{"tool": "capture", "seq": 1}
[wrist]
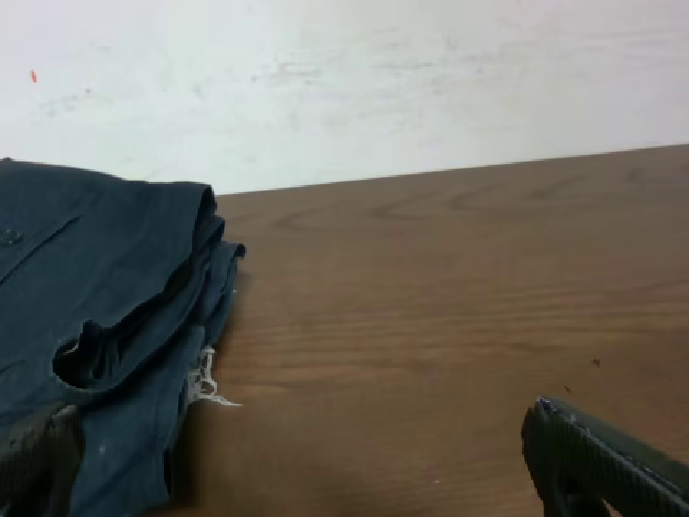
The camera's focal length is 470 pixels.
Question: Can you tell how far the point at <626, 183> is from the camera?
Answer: 23.5in from the camera.

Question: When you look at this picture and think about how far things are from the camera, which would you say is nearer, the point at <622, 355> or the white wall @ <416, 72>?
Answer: The point at <622, 355>, it seems.

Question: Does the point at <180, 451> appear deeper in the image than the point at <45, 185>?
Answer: no

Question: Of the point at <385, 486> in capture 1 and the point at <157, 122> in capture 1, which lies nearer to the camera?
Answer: The closer one is the point at <385, 486> in capture 1.

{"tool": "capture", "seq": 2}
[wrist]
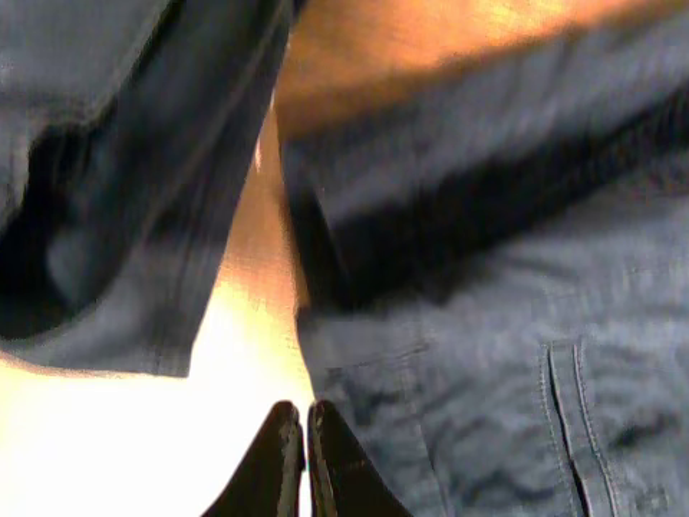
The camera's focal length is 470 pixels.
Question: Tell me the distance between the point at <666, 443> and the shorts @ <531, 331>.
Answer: Just about 4.0in.

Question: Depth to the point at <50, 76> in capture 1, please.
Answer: Somewhere near 19.0in.

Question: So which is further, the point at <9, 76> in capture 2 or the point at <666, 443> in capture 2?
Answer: The point at <666, 443> in capture 2, I'd say.

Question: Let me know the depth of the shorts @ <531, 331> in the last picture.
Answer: Close to 9.0in.

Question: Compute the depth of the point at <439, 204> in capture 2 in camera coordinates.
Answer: Roughly 8.3in.

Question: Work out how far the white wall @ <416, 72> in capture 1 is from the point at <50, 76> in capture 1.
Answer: approx 16.4in

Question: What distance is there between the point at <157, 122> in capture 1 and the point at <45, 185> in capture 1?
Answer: I'd say 8.8in.

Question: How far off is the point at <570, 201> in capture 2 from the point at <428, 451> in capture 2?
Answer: Best guess: 5.3in.

